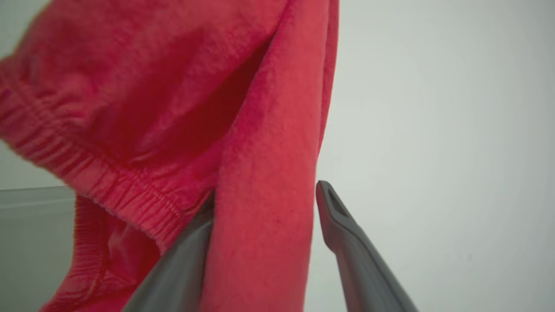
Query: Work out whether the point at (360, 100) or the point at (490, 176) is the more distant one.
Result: the point at (360, 100)
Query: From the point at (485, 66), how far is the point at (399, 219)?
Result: around 380 millimetres
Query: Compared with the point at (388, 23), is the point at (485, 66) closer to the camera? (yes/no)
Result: yes
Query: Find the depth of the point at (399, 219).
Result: around 513 millimetres
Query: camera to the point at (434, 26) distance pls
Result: around 463 millimetres
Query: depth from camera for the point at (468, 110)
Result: around 436 millimetres
